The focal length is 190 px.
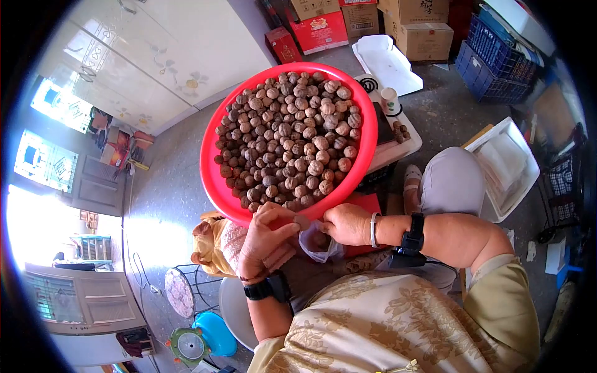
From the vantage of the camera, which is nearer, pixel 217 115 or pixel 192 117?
pixel 217 115

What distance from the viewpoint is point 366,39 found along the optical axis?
96.0 centimetres

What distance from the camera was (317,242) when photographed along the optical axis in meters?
0.480

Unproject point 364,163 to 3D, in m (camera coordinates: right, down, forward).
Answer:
(0.133, -0.056, 0.401)

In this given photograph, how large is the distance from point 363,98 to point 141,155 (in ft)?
8.351

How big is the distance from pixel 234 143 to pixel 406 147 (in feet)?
1.838

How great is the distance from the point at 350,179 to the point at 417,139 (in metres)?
0.331

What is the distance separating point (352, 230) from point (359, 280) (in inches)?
4.26

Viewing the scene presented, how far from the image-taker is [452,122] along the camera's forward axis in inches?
30.84

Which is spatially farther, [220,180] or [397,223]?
[220,180]

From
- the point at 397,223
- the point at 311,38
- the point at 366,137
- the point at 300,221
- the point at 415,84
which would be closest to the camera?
the point at 397,223

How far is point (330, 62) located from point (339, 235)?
1263 mm

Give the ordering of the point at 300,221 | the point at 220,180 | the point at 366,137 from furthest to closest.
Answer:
the point at 220,180
the point at 366,137
the point at 300,221

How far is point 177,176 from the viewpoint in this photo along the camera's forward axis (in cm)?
131.1

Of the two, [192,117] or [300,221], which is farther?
[192,117]

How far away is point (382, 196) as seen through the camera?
2.654 ft

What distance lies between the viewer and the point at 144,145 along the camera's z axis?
1769 millimetres

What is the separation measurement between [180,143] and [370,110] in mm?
1628

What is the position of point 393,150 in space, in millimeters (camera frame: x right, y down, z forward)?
(285, -125, 547)

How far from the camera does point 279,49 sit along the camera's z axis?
991 mm

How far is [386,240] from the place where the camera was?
0.283m

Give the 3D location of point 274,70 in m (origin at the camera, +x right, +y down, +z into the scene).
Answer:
(-0.100, -0.413, 0.568)

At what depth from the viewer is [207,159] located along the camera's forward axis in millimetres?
555
